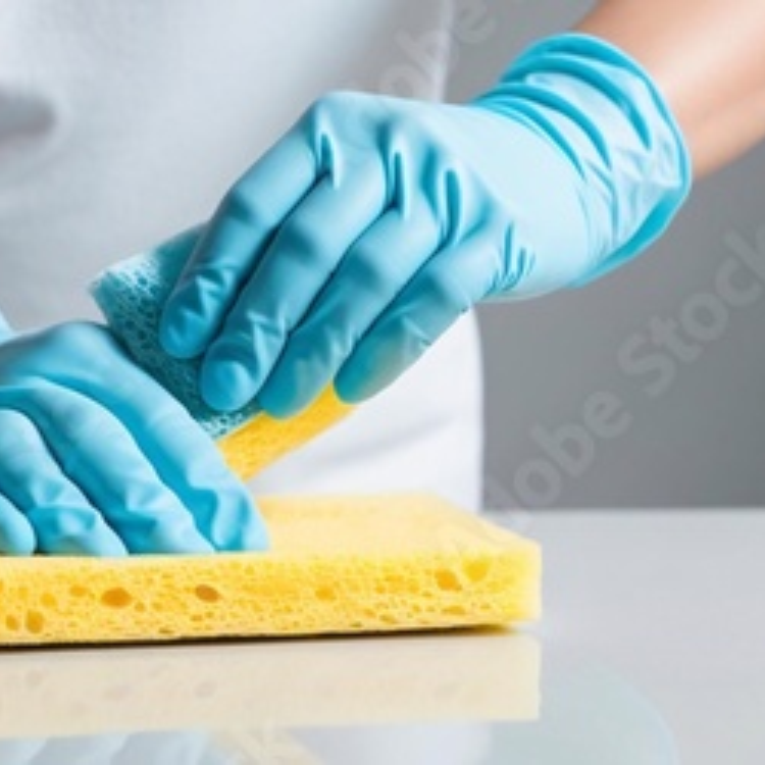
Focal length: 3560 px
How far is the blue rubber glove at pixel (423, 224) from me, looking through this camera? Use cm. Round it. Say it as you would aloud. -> one hundred thirty-seven centimetres
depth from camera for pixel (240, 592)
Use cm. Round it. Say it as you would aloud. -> one hundred twenty-eight centimetres
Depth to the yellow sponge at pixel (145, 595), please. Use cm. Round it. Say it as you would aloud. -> one hundred twenty-eight centimetres
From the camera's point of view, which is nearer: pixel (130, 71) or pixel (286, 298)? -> pixel (286, 298)
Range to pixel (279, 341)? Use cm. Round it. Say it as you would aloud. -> one hundred thirty-six centimetres
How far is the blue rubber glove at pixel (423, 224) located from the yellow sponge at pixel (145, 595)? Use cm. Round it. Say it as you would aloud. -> twenty centimetres
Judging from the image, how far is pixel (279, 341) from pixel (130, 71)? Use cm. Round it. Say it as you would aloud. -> thirty-two centimetres
